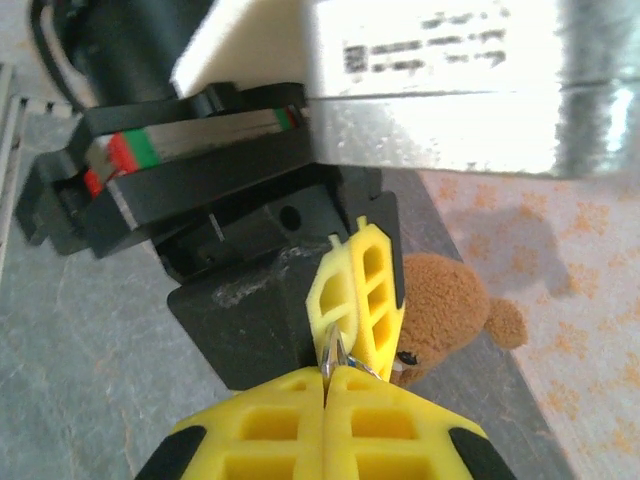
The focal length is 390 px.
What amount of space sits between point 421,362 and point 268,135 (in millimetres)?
339

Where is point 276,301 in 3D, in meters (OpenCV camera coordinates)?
(-0.010, 0.014, 0.084)

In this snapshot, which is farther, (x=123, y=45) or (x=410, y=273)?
(x=410, y=273)

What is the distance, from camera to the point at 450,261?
387mm

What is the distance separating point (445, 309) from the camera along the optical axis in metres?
0.363

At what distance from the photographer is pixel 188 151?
0.069 metres

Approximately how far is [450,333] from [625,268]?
356 millimetres

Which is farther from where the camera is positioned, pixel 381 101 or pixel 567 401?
pixel 567 401

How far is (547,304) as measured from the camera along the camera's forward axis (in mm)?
634

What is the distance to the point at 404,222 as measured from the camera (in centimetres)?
74.3

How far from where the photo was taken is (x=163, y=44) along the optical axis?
87mm

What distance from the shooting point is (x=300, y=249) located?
0.286ft

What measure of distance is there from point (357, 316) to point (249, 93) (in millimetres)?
62

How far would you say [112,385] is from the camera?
0.380m

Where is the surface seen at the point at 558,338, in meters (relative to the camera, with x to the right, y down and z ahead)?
(0.373, 0.162, 0.616)

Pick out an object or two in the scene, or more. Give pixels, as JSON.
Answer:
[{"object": "ring", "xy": [335, 357]}]

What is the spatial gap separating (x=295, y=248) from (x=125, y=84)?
5.6 centimetres

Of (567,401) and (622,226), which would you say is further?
(567,401)
